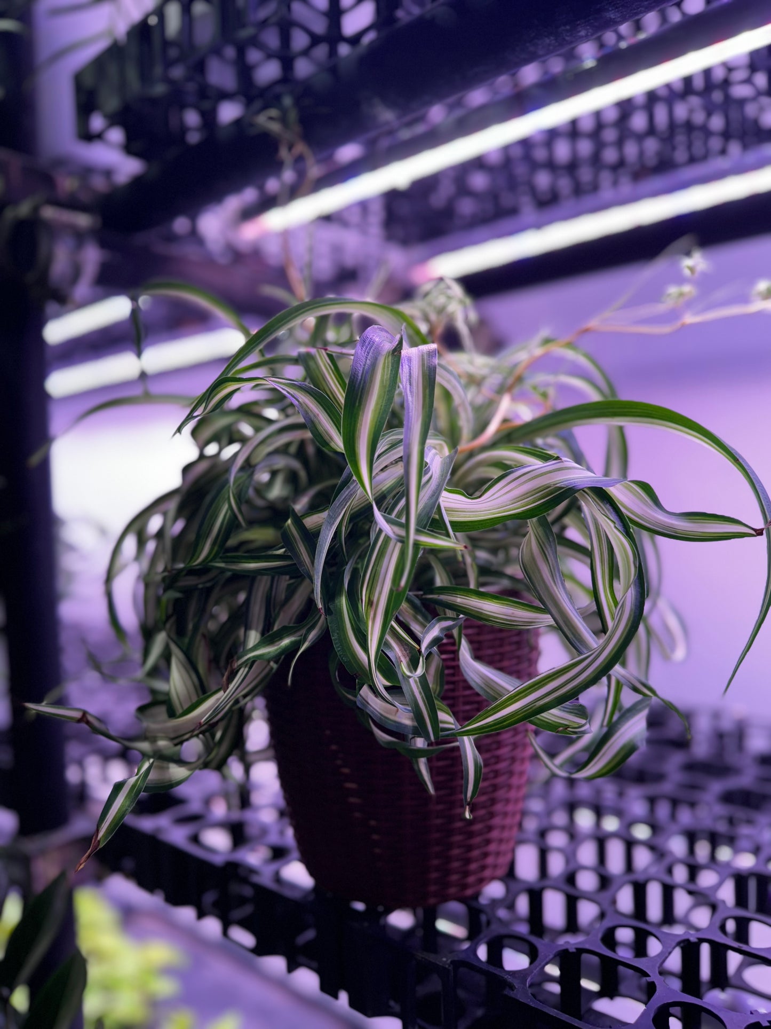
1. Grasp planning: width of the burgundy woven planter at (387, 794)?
5.2 inches
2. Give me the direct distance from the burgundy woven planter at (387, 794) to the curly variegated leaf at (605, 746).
4.6 inches
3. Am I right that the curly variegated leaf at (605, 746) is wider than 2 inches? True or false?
false
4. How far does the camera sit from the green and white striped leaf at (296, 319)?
17.9 inches
